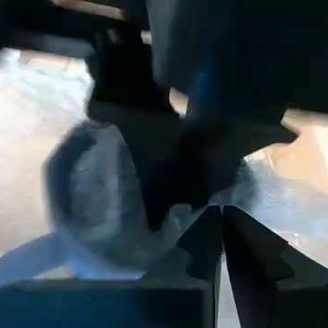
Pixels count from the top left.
Q: So how far away from us is pixel (295, 207) in this picture?
A: 24.9 centimetres
Q: So how far away from us is pixel (196, 267) in this picture?
A: 6.1 centimetres
Q: So how far away from us is pixel (41, 102) in this picture?
A: 28.7 centimetres
Q: So how far away from us is pixel (125, 105) in this picture?
A: 9.3 centimetres
